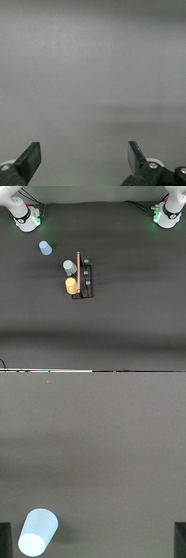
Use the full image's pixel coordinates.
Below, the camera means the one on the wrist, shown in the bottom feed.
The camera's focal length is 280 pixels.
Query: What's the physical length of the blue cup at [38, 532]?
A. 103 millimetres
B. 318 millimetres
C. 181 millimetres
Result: A
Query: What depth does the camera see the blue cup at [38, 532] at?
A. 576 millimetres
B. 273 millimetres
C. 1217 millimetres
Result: A
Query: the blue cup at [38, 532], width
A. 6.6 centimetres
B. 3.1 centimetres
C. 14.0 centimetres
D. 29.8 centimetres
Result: A
